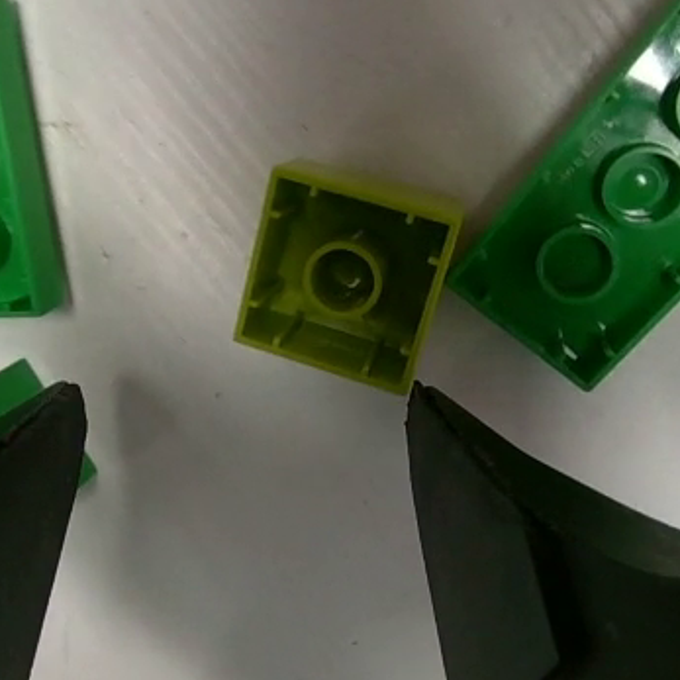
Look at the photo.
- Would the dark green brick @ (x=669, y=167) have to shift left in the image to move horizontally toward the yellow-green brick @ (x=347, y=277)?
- yes
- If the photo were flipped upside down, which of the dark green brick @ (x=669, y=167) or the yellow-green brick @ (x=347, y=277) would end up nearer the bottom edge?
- the dark green brick
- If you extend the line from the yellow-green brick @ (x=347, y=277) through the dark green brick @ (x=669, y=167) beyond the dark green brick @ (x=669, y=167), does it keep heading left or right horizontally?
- right
